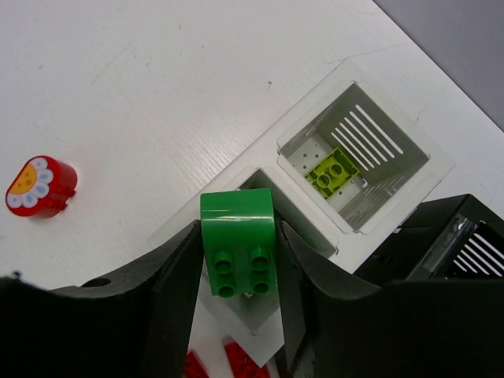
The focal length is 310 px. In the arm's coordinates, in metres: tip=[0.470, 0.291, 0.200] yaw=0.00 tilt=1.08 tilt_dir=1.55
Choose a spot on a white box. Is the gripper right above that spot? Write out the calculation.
White box: pixel (370, 130)
Spot straight below the gripper: (239, 227)
Error right in the picture ≈ 0.102 m
Error up in the picture ≈ 0.083 m
Picture right, in the arm's axes = (cos(yaw), sin(yaw)) = (cos(0.00), sin(0.00)) = (1.000, 0.000)
Picture up, in the arm's axes = (-sin(yaw), cos(yaw)) = (0.000, 1.000)
Move = error right × picture right + error up × picture up = 0.102 × (1.000, 0.000) + 0.083 × (0.000, 1.000) = (0.102, 0.083) m
Goal = tip + move = (0.470, 0.291) + (0.102, 0.083) = (0.572, 0.374) m
Length of the move = √(0.102² + 0.083²) = 0.132 m
Lined up (within 0.02 m)? 0.132 ≥ 0.02, so no
